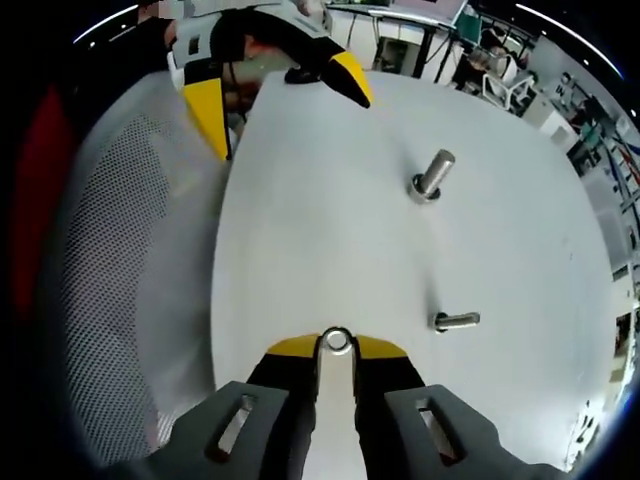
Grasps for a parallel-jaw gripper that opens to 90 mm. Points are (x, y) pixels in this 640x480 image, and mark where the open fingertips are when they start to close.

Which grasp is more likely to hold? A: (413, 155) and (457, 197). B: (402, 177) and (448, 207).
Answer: A

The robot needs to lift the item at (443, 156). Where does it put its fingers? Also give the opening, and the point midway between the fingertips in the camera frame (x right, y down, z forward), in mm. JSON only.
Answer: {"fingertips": [[412, 162], [454, 191]], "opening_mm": 51, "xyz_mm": [104, -67, 185]}

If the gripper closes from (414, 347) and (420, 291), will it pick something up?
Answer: No

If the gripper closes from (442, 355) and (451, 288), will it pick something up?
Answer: Yes

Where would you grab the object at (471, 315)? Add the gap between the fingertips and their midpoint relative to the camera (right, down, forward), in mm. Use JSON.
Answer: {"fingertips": [[449, 348], [453, 295]], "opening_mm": 42, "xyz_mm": [96, 61, 138]}

